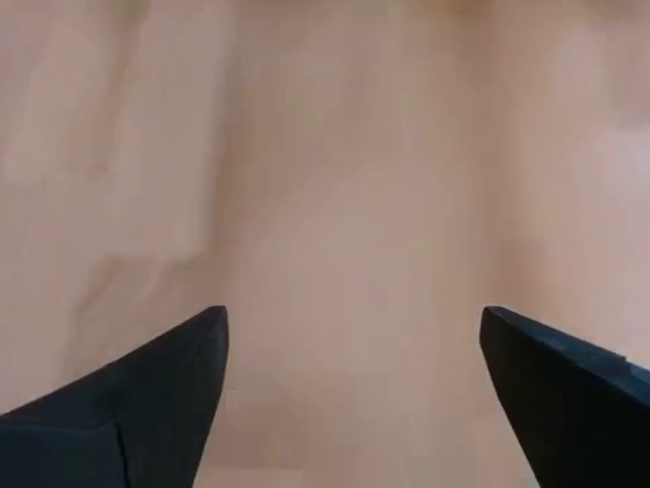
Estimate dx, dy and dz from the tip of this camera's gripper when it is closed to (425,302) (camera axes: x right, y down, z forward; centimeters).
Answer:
(3.0, 0.4, 6.5)

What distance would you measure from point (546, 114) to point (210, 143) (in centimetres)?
15.8

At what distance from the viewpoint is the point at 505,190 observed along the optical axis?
0.194m

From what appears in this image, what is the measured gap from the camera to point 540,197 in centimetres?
19.4

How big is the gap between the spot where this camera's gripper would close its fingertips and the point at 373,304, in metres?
0.064

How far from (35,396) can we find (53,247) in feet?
0.187

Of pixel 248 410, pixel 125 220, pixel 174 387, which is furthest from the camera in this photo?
pixel 125 220

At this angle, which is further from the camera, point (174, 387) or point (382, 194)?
point (382, 194)

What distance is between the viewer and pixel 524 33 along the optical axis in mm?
229

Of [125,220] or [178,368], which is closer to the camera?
[178,368]

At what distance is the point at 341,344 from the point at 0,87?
0.637ft

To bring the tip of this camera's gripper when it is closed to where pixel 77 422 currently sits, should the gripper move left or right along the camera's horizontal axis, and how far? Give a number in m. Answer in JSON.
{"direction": "left", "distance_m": 0.040}

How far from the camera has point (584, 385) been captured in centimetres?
7.2

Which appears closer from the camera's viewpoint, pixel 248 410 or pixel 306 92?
pixel 248 410

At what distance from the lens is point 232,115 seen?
7.91 inches

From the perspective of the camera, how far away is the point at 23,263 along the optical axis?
0.171 meters

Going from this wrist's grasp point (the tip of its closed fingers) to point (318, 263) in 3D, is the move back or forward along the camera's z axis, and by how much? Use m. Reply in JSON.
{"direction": "forward", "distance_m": 0.068}

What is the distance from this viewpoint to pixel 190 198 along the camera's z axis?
0.185m

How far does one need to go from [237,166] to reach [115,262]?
64mm

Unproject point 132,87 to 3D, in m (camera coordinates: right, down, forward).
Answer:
(-0.090, -0.073, 0.203)

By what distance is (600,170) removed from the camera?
0.201m

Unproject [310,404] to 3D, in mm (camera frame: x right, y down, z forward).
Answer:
(-5, 58, 158)

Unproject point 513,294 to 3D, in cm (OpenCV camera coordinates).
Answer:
(7.6, 2.0, 17.7)

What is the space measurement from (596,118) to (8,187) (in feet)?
0.878

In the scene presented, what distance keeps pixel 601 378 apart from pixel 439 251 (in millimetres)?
115

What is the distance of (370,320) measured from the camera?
6.70 inches

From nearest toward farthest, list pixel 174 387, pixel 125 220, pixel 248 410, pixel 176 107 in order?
1. pixel 174 387
2. pixel 248 410
3. pixel 125 220
4. pixel 176 107
